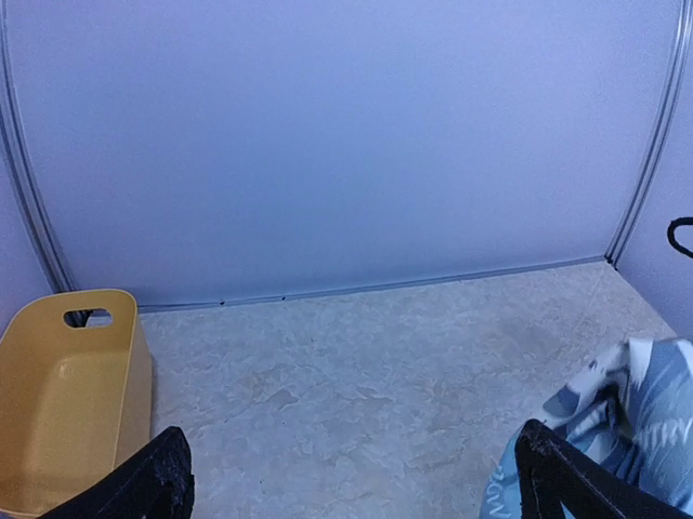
how far away is the yellow bin @ (65, 412) from the camera in this shot
Give it in centimetres. Roughly is fine.

roughly 40 centimetres

how far away is the surface at (78, 38) from the camera in this shot
Give it in centimetres. Roughly is fine.

roughly 35 centimetres

how far away is the surface at (468, 409) from the camera in this shot
Give it in centimetres. Roughly is fine.

roughly 47 centimetres

how far away is the surface at (107, 267) from the camera in this shot
Give it in centimetres. Roughly is fine.

roughly 55 centimetres

how far away is the surface at (351, 51) from the camera in this shot
Give it in centimetres. Roughly is fine.

roughly 46 centimetres

how far away is the surface at (187, 137) from the camera in this shot
Give it in centimetres. Roughly is fine.

roughly 47 centimetres

Tell me the distance between the camera and the surface at (430, 50). Give it in centimetres. Roughly is fine.

roughly 47 centimetres

what is distance between the surface at (351, 51) and the yellow bin @ (65, 412)
Give it in centimetres. Roughly is fine.

roughly 63 centimetres

